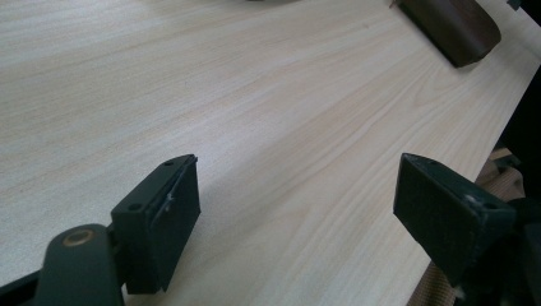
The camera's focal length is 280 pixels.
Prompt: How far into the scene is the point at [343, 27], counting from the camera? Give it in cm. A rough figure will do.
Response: 23 cm.

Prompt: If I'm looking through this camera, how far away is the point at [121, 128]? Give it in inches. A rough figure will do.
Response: 5 in.

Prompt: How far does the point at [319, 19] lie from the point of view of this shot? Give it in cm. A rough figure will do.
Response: 22 cm.

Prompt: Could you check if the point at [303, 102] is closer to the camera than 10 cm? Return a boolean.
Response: False

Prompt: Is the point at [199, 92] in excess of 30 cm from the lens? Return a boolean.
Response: False

